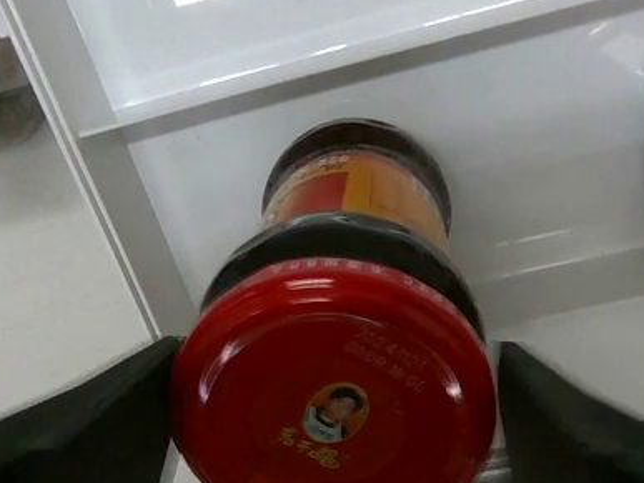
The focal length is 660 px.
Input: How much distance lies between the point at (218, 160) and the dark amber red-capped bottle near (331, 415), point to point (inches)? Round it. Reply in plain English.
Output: Roughly 6 inches in a straight line.
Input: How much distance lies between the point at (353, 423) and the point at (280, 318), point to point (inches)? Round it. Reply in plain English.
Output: Roughly 1 inch in a straight line.
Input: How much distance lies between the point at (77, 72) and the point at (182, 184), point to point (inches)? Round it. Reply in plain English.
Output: Roughly 2 inches in a straight line.
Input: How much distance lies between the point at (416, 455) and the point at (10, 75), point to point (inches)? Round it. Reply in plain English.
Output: Roughly 7 inches in a straight line.
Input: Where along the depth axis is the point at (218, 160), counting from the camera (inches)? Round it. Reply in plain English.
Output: Maybe 10 inches.
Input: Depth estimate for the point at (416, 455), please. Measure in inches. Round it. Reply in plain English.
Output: Maybe 5 inches.
